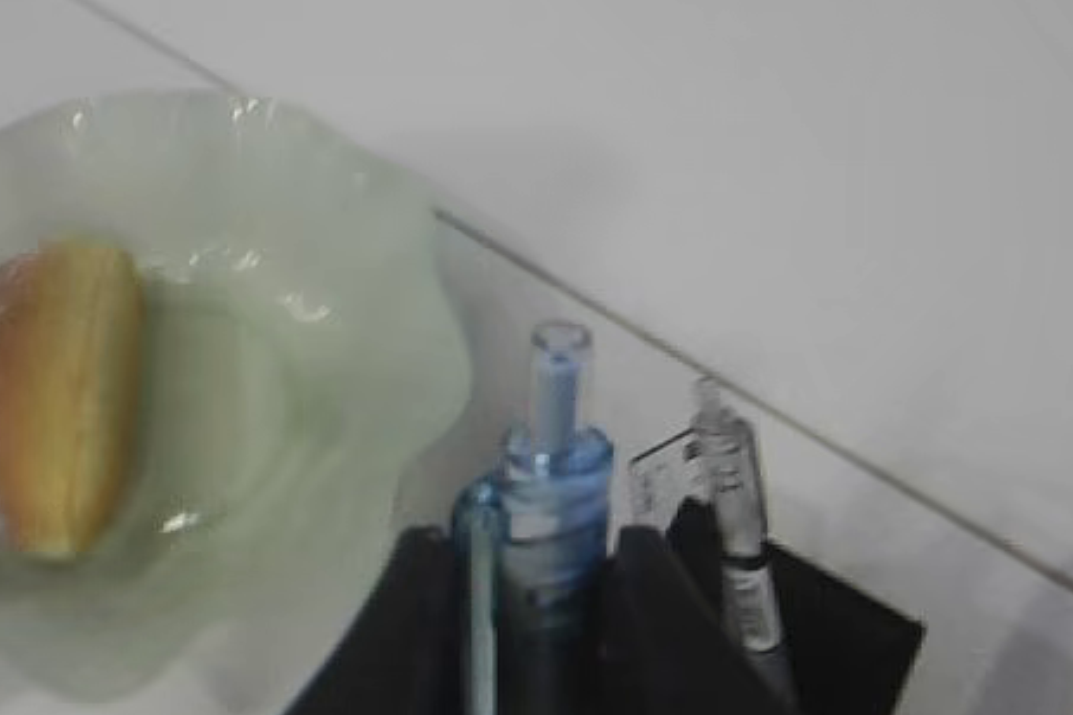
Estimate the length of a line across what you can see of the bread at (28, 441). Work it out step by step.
True size: about 10.4 cm
Opposite edges: (22, 553), (41, 250)
Apparent size = sqrt((41 - 22)^2 + (553 - 250)^2) = 304 px
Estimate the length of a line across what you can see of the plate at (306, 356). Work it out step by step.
True size: about 20.4 cm
Opposite edges: (58, 108), (184, 645)
Apparent size = sqrt((184 - 58)^2 + (645 - 108)^2) = 552 px
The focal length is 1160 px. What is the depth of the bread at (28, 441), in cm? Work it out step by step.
Distance from the camera = focal length * true size / apparent size = 1160 * 10.4 / 304 = 39.7 cm
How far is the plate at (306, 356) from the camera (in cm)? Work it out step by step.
Distance from the camera = focal length * true size / apparent size = 1160 * 20.4 / 552 = 42.9 cm
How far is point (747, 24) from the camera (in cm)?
54.7
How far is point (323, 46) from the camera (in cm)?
53.3
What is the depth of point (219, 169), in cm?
45.2
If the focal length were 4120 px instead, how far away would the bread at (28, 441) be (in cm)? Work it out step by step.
Distance from the camera = focal length * true size / apparent size = 4120 * 10.4 / 304 = 140.9 cm
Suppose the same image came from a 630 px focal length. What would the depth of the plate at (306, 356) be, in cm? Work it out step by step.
Distance from the camera = focal length * true size / apparent size = 630 * 20.4 / 552 = 23.3 cm
